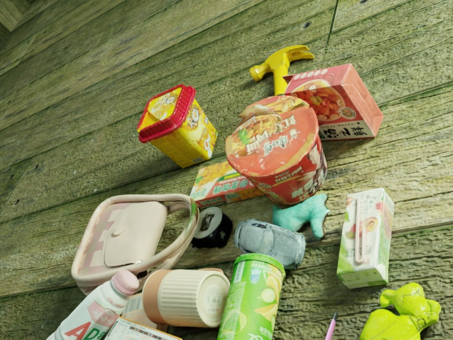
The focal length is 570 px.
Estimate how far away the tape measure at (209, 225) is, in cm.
92.2
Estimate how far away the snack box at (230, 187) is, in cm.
97.0
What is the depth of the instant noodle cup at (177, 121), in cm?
108.2
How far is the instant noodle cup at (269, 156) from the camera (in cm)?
83.5
